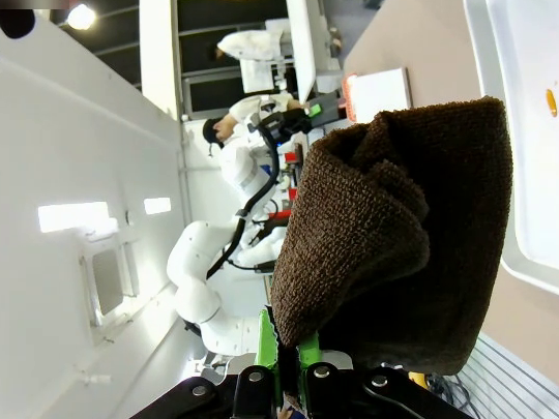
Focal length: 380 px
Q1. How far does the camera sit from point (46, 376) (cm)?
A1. Around 186.3 cm.

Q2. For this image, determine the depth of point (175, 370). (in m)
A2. Around 4.214 m.

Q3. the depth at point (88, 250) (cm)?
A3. Point (88, 250) sits about 276.4 cm away.

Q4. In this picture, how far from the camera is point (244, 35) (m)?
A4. It's roughly 4.104 m from the lens.

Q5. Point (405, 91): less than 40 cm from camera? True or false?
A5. False.

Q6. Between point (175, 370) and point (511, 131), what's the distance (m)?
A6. About 4.622 m, straight-line.

